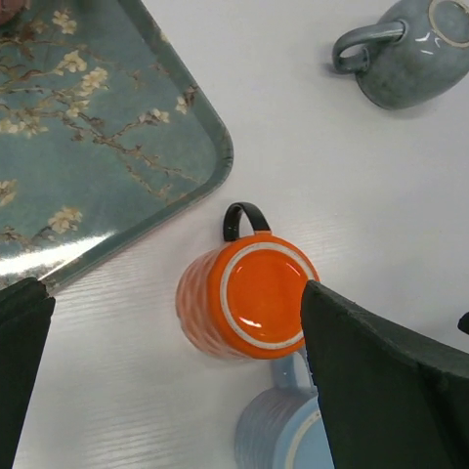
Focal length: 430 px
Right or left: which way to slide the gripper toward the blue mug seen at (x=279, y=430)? Right.
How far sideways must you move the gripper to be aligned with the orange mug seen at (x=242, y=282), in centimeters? 4.0 cm right.
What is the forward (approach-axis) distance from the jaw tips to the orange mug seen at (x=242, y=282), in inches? Approximately 2.8 in.
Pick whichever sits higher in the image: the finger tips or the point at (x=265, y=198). The point at (x=265, y=198).
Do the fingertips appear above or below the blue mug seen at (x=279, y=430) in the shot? Above.
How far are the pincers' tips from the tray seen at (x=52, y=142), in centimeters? Approximately 23.7 cm.
